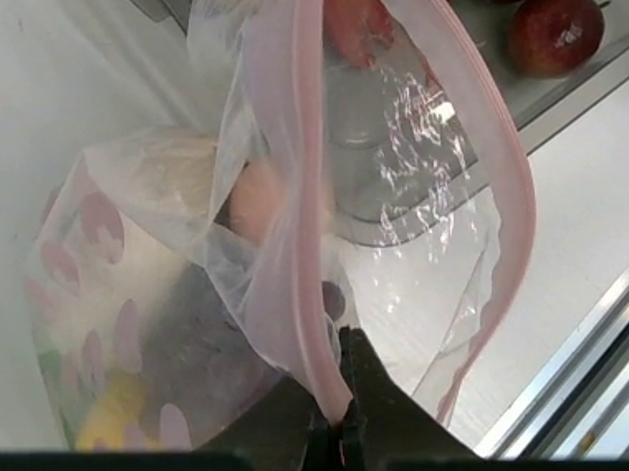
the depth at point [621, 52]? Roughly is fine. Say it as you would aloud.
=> thirty-eight centimetres
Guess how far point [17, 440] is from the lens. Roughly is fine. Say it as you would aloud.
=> thirty-seven centimetres
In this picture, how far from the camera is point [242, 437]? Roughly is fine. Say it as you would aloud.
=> eight centimetres
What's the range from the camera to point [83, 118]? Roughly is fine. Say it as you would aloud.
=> forty-one centimetres
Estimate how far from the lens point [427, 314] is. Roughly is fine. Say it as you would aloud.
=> thirty-nine centimetres
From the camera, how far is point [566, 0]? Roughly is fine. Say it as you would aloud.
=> forty-one centimetres
